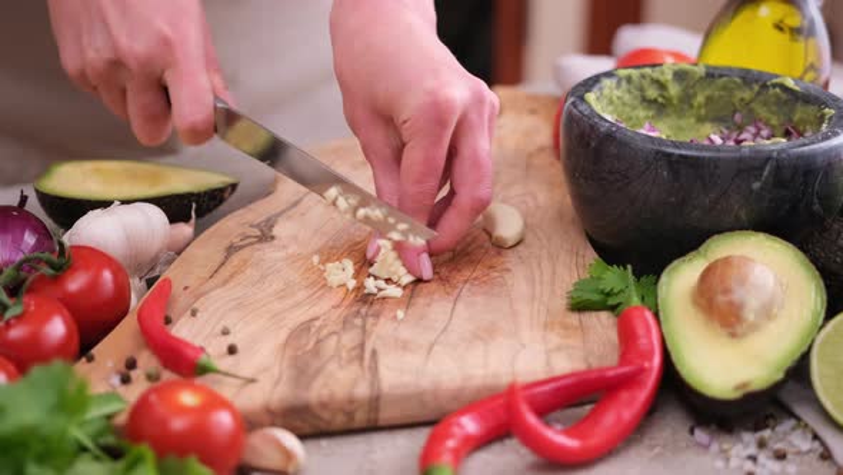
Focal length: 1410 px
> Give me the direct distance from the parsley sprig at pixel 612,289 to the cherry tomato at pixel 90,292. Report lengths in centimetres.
roughly 26cm
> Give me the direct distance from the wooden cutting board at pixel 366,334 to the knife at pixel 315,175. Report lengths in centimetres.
roughly 10cm
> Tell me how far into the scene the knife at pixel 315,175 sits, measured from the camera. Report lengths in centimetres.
roughly 74cm
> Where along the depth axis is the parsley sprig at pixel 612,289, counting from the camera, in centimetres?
roughly 71cm
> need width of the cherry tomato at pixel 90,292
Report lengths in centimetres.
roughly 4cm
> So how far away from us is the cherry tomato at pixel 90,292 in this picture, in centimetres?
roughly 69cm
